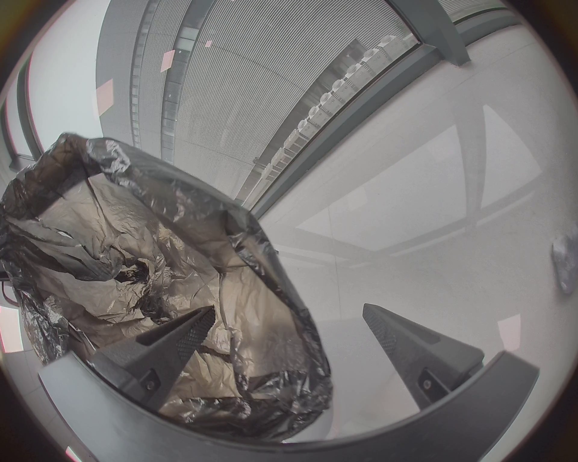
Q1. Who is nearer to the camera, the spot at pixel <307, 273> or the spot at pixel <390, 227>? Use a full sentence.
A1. Depth-wise, of the spot at pixel <307, 273> and the spot at pixel <390, 227>, the nearer is the spot at pixel <390, 227>.

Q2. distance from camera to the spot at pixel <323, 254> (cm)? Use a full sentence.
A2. The spot at pixel <323, 254> sits 49.4 centimeters from the camera.

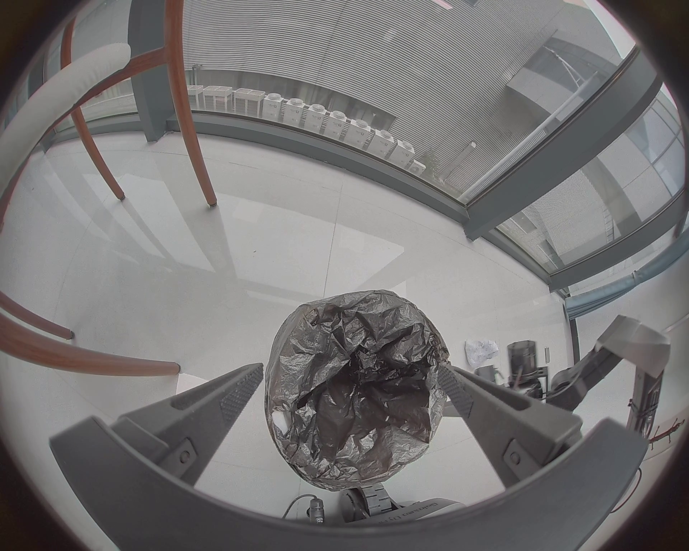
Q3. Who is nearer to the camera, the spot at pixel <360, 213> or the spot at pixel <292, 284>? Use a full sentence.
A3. Depth-wise, of the spot at pixel <360, 213> and the spot at pixel <292, 284>, the nearer is the spot at pixel <292, 284>.

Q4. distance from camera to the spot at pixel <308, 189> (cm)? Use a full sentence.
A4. The spot at pixel <308, 189> sits 53.9 centimeters from the camera.

